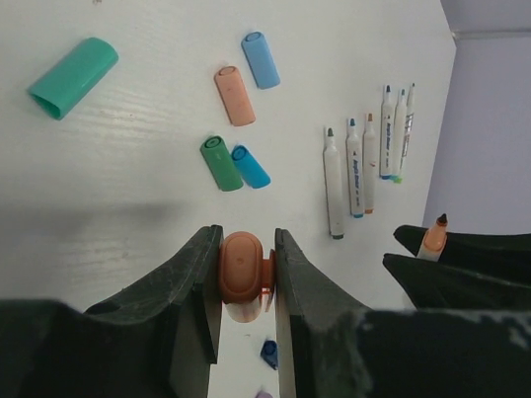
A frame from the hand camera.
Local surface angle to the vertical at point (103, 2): 90°
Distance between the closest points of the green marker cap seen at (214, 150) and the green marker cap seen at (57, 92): 6.6cm
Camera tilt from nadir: 58°
